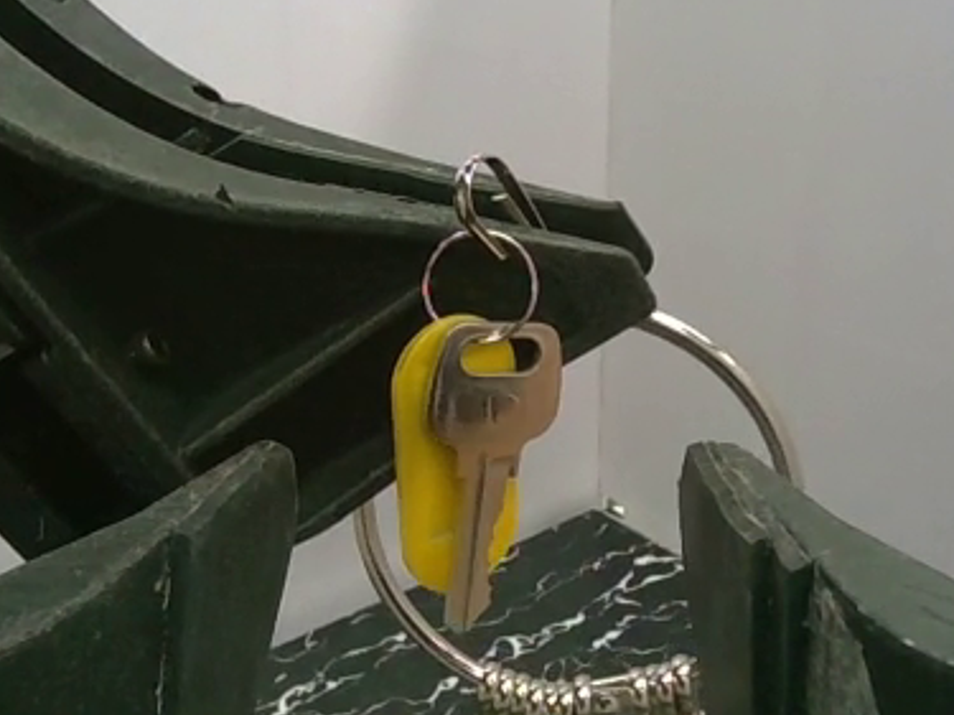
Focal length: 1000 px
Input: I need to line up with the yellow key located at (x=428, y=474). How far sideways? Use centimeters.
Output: Left 1.0 centimeters.
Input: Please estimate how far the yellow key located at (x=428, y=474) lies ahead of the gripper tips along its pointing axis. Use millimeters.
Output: 5 millimeters.
